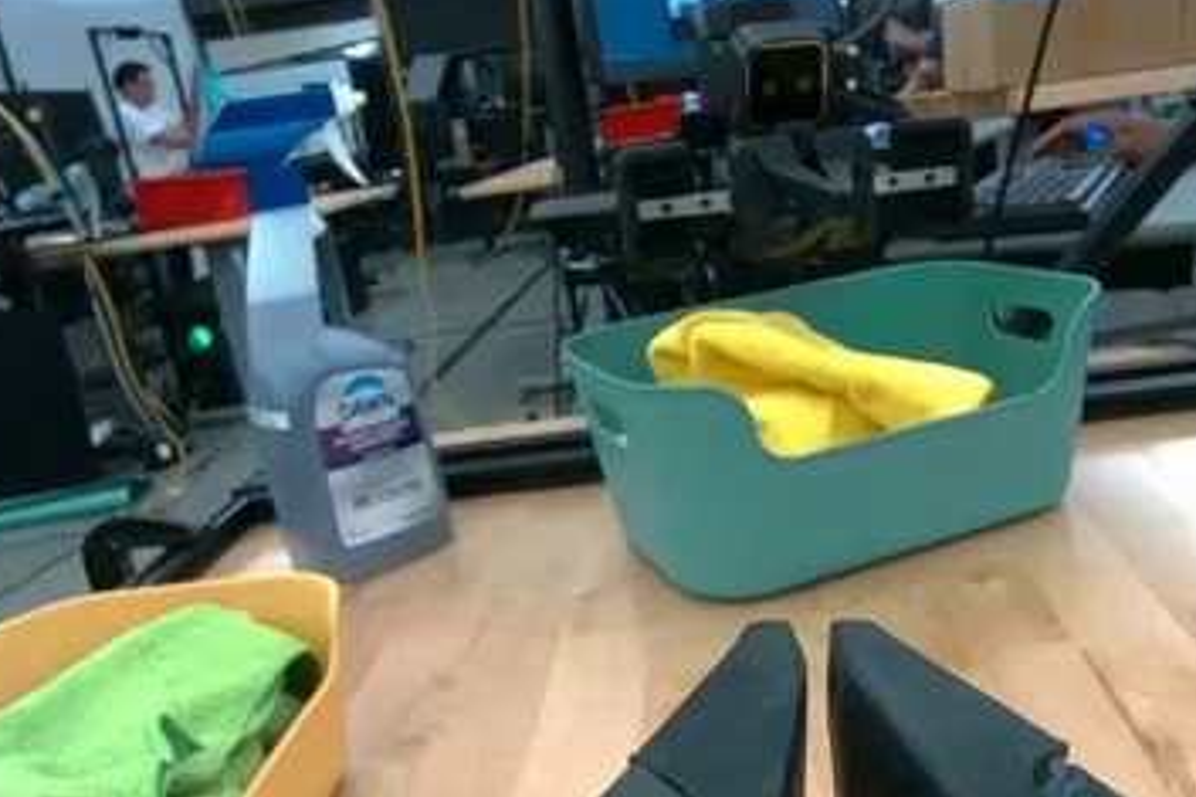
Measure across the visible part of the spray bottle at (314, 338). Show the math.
Physical span ≈ 28.4 cm
Endpoints: (249, 98), (378, 573)
Span in pixels = √((378 − 249)² + (573 − 98)²) = 492 px
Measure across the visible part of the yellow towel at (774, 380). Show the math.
Physical span ≈ 14.9 cm
Endpoints: (656, 342), (911, 424)
Span in pixels = √((911 − 656)² + (424 − 342)²) = 268 px
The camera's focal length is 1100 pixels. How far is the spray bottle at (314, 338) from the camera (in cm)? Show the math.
Depth = focal length × physical span / span in pixels = 1100 × 28.4 / 492 = 63.5 cm
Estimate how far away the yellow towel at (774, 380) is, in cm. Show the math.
Depth = focal length × physical span / span in pixels = 1100 × 14.9 / 268 = 61.2 cm
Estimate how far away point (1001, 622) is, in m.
0.515
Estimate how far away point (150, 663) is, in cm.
41.4
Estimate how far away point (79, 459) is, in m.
4.504
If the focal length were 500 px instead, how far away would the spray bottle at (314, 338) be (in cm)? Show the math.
Depth = focal length × physical span / span in pixels = 500 × 28.4 / 492 = 28.9 cm
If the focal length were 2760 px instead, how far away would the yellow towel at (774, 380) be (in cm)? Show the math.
Depth = focal length × physical span / span in pixels = 2760 × 14.9 / 268 = 153.4 cm
